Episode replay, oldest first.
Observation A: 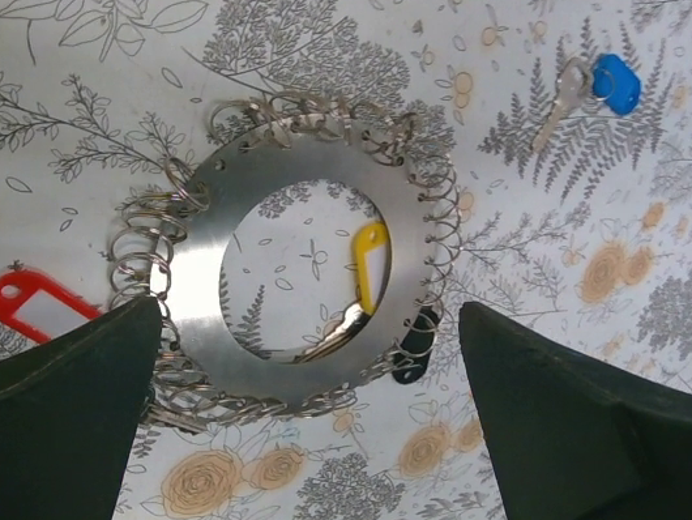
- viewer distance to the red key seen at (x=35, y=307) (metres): 0.177
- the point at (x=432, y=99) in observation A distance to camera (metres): 0.235
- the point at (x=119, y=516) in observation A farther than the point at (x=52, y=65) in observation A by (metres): 0.075
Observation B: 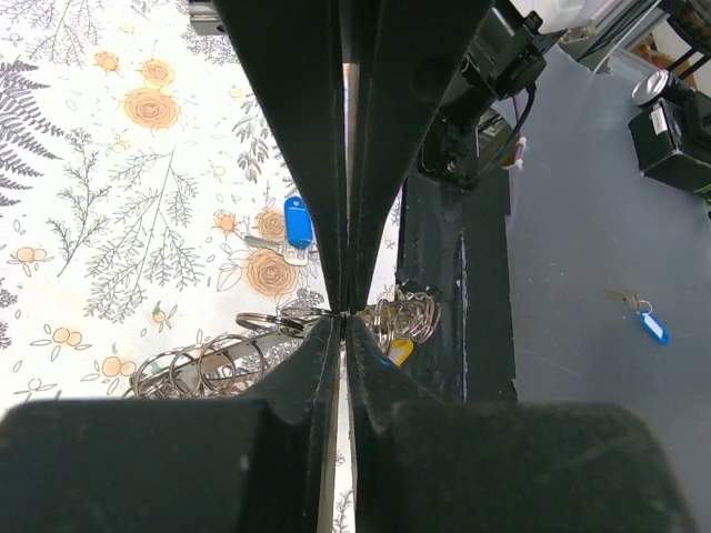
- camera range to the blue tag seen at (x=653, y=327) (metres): 0.490
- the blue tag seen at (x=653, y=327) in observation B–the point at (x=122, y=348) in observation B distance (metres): 0.537
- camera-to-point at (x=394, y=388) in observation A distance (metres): 0.295
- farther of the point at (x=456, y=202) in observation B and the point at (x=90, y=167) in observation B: point at (x=456, y=202) in observation B
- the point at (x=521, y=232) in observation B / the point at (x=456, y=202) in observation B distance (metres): 0.084
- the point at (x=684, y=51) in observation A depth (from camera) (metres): 0.319
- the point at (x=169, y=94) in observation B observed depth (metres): 0.372
